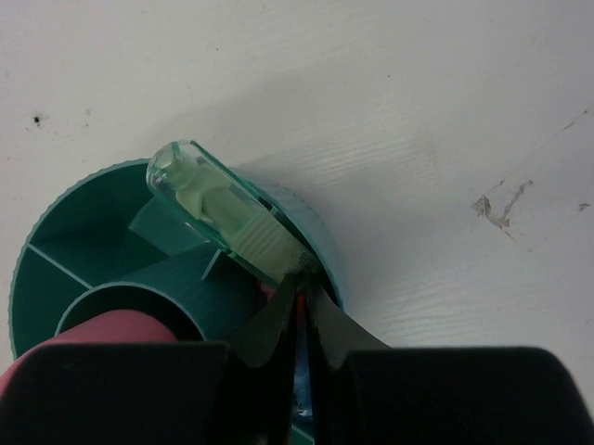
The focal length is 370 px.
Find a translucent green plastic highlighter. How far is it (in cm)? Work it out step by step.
Location: (217, 203)
Edge pixels: (156, 154), (304, 271)
Apparent size = sqrt((304 - 156)^2 + (271 - 154)^2) = 189 px
True size ≈ 6.7 cm
Depth = focal length * true size / apparent size = 370 * 6.7 / 189 = 13.1 cm
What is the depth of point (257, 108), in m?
0.229
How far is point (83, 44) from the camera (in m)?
0.240
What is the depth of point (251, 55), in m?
0.226
